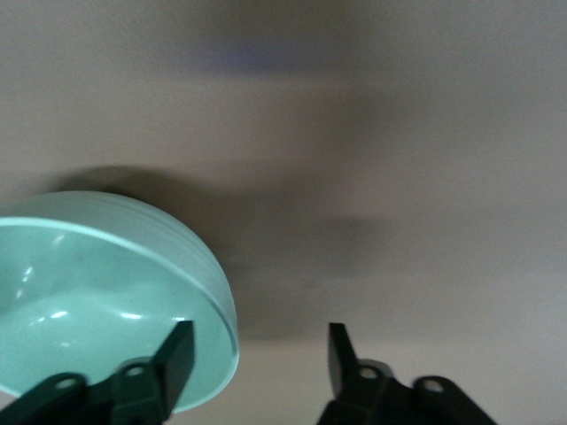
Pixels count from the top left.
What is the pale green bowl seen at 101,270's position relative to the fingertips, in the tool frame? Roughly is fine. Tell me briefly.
9 centimeters to the left, 3 centimeters up and 3 centimeters forward to get there.
